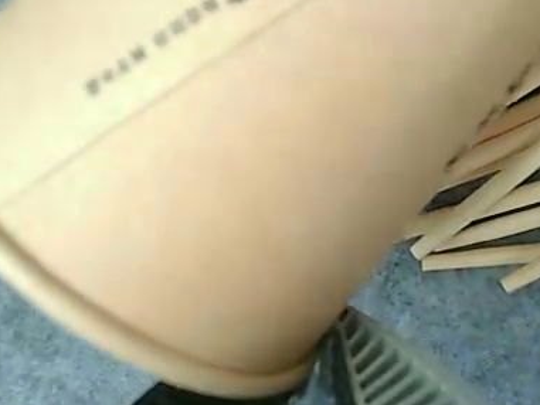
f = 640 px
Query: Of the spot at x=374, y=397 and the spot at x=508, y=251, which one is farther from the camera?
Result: the spot at x=508, y=251
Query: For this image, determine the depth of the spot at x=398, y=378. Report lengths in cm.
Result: 10.2 cm
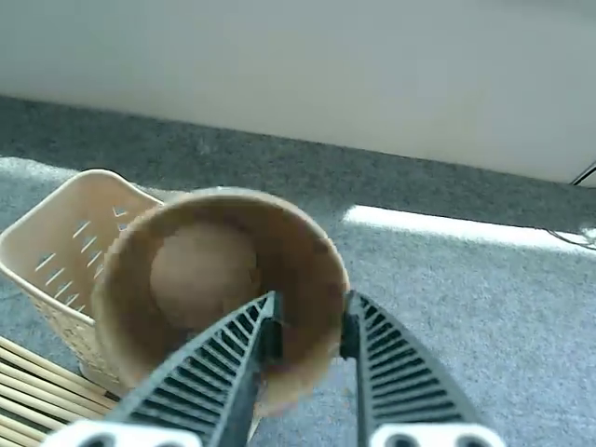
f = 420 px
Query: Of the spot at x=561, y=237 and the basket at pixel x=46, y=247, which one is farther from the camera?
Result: the spot at x=561, y=237
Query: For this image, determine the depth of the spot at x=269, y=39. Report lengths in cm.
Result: 41.4 cm
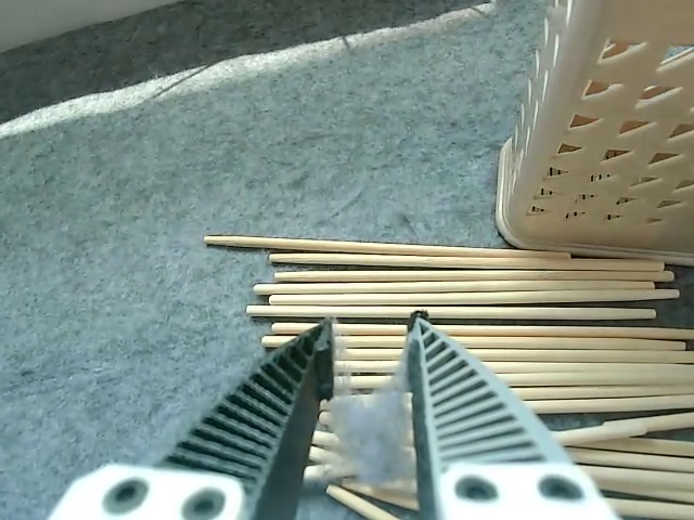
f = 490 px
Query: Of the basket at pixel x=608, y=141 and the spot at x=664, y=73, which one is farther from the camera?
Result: the basket at pixel x=608, y=141
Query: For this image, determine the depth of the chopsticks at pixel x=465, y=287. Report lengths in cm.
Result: 23.8 cm
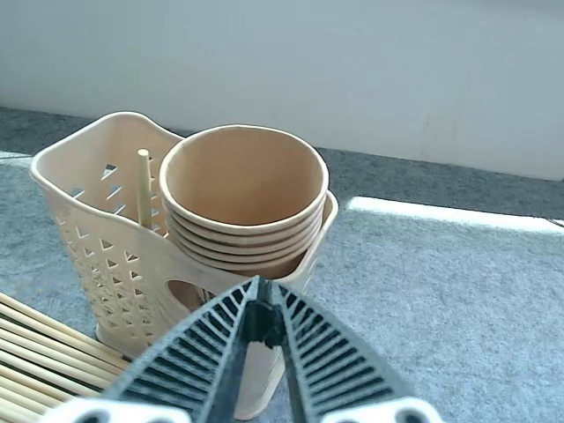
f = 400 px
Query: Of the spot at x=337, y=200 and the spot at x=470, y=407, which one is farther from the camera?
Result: the spot at x=337, y=200
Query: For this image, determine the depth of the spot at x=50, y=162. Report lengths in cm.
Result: 20.4 cm
